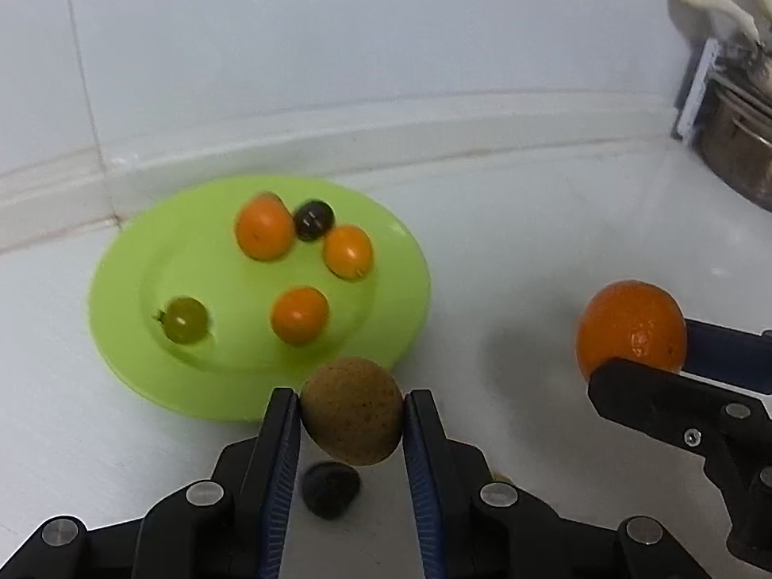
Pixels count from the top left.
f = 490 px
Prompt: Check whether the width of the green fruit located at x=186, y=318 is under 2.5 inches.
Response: yes

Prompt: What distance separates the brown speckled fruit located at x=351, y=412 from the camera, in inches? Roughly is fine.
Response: 4

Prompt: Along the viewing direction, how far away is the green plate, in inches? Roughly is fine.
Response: 11

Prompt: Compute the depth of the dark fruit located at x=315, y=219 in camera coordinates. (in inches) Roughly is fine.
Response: 13

